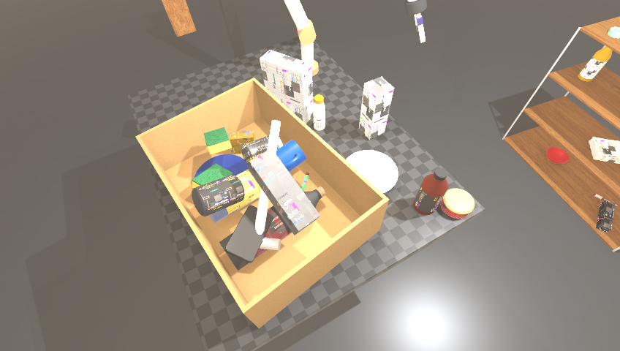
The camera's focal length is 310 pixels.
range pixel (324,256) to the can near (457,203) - 0.429 metres.
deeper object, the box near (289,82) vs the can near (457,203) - The box.
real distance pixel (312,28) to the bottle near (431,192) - 0.721 metres.
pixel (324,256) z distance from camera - 0.690 metres.
